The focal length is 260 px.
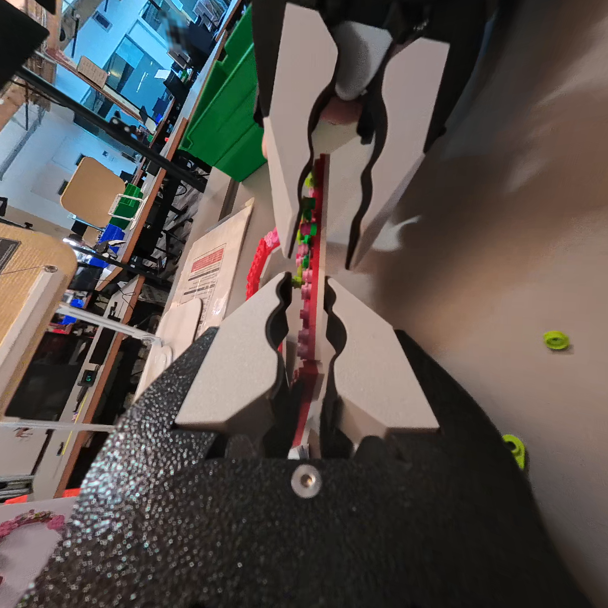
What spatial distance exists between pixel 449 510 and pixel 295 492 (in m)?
0.03

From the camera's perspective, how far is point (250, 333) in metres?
0.09

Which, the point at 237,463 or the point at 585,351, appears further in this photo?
the point at 585,351

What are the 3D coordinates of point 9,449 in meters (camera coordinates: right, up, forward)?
(-5.679, -2.814, 4.922)

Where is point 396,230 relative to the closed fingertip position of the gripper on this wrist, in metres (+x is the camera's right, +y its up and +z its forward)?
(0.066, 0.037, 0.030)

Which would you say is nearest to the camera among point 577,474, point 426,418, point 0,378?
point 426,418

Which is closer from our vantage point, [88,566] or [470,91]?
[88,566]

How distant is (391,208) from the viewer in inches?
5.11

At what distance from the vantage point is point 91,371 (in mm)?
1316

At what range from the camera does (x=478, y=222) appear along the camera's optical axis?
14.5cm

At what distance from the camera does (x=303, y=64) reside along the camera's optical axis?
108 mm

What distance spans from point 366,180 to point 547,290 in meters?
0.10

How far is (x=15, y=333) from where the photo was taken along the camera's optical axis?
0.875ft

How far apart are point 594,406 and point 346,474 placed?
0.11m

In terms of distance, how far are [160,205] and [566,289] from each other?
201.3cm

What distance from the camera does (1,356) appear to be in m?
0.25

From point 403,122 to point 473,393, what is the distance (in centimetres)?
12.9

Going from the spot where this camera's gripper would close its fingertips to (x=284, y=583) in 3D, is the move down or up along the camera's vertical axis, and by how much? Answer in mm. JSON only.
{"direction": "down", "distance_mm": 57}

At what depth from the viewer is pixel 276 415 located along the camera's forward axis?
3.02 inches

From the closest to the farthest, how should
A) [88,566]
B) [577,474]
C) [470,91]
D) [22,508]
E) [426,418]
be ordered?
[88,566], [426,418], [577,474], [470,91], [22,508]

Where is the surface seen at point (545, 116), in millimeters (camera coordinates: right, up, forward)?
(132, 103, 140)

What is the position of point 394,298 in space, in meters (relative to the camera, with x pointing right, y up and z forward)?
(0.058, 0.003, 0.166)

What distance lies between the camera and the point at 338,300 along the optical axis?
0.11 meters

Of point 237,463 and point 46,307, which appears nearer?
point 237,463

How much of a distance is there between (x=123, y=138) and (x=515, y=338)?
2.288ft

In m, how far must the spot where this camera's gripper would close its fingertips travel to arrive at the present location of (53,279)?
0.35

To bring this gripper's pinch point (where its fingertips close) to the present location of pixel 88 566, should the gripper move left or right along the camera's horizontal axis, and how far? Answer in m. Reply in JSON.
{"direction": "left", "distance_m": 0.034}
